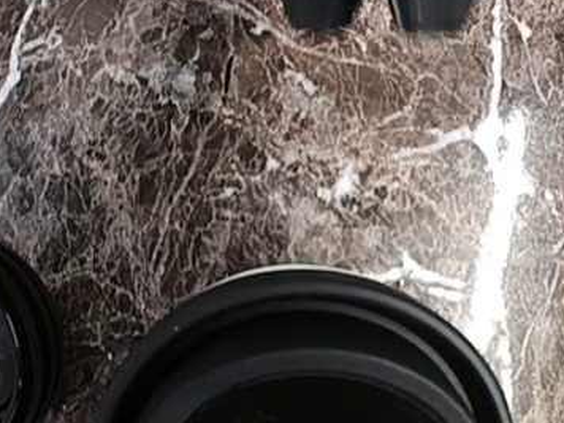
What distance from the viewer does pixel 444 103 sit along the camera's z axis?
22.4 cm

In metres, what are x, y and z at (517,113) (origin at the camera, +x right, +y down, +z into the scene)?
(0.104, -0.044, 0.223)

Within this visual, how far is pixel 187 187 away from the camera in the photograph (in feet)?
0.724

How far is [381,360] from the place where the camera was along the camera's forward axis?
0.084 m

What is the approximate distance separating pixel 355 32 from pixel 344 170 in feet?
0.203

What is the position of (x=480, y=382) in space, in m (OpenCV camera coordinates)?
(0.038, 0.033, 0.096)

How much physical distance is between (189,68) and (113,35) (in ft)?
0.132

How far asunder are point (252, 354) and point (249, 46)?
17.1 centimetres

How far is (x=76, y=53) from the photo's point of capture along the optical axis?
22.7 cm

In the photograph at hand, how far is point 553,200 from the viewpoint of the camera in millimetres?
219

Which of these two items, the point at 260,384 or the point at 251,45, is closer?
the point at 260,384

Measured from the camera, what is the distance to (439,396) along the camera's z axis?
3.27 inches

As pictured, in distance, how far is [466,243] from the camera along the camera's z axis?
21.8cm

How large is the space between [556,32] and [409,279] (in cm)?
13.9

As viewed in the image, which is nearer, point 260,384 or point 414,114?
point 260,384

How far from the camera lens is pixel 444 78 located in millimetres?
225

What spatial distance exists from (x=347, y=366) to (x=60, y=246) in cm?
17.1

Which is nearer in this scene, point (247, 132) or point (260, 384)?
point (260, 384)

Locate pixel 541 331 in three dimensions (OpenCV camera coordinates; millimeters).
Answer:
(112, 52, 213)

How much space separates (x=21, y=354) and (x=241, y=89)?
136 millimetres

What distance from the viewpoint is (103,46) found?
22.8cm
